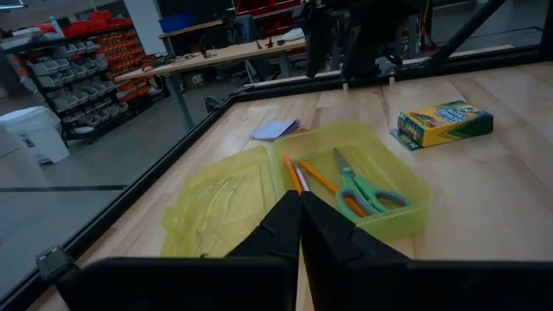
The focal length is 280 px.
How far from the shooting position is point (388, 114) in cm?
52.2

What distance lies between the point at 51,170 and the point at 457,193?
4.31m

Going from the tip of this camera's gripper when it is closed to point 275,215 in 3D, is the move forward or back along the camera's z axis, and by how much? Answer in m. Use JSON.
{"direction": "back", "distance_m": 0.027}

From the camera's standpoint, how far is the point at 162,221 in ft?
1.16

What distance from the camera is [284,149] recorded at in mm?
457

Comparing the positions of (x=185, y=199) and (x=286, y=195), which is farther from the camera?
(x=185, y=199)

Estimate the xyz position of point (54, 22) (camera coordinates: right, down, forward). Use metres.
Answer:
(-3.091, -1.873, 3.812)

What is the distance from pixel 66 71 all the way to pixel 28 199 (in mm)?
2098

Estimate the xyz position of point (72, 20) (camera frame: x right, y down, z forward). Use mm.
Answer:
(-3083, -2058, 4133)

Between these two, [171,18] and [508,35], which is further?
[171,18]

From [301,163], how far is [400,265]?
38.6cm

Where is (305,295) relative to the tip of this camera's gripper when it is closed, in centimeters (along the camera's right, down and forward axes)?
(1.3, 9.7, 12.6)

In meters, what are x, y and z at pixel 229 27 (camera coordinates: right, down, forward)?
(-0.610, -1.630, 3.472)

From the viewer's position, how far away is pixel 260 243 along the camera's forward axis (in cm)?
6.5

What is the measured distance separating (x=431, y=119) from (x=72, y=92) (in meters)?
4.97

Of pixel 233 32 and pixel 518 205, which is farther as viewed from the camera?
pixel 233 32

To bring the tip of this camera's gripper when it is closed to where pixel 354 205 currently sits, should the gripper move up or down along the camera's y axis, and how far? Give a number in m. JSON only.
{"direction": "down", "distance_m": 0.034}

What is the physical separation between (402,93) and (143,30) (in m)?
5.16

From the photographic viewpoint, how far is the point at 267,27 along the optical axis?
4.25 meters

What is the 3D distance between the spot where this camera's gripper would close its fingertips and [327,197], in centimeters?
24.6

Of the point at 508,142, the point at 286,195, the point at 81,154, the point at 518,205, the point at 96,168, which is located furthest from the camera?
the point at 81,154

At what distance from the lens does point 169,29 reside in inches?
167.27

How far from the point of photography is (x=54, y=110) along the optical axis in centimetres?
382.1

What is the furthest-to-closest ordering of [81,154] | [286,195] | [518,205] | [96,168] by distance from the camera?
1. [81,154]
2. [96,168]
3. [518,205]
4. [286,195]

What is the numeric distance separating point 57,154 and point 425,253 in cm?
461.0

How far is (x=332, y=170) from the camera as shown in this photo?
1.306 feet

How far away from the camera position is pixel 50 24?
3831mm
